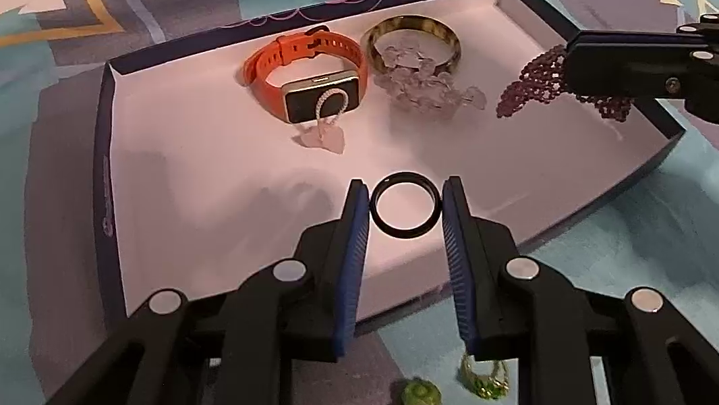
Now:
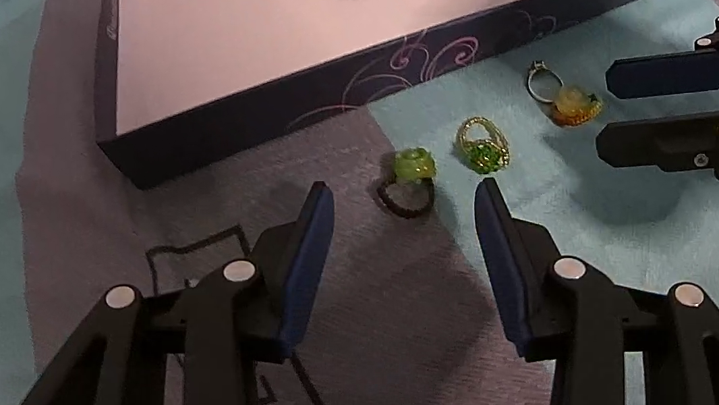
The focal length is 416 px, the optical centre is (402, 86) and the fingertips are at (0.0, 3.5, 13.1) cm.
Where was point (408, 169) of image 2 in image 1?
[415, 401]
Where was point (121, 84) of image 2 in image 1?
[125, 279]
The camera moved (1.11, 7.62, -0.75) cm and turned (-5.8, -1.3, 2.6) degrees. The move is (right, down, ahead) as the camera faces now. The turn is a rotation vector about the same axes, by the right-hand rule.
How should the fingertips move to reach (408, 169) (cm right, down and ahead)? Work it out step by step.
In image 1: (415, 401)
Lens distortion: too large to triangulate
Depth by eye: about 14.0 cm
Right of the camera = (x - centre x) * depth / focal length = (408 - 402) * 14.0 / 416 = 0.2 cm
Down from the camera = (y - centre y) * depth / focal length = (169 - 86) * 14.0 / 416 = 2.8 cm
From the fingertips = (right, down, depth) - fingertips = (0.2, 2.8, 14.0) - (0.0, 3.5, 13.1) = (0.2, -0.7, 0.9) cm
Is that point where the fingertips would close? maybe
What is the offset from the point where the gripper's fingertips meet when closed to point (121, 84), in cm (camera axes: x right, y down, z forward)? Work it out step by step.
In image 1: (125, 279)
Lens distortion: too large to triangulate
Depth by eye: about 15.5 cm
Right of the camera: about -12.6 cm
Down from the camera: about -0.1 cm
From the fingertips = (right, down, depth) - fingertips = (-12.6, -0.1, 15.5) - (0.0, 3.5, 13.1) = (-12.6, -3.6, 2.4) cm
Is that point where the fingertips would close? no
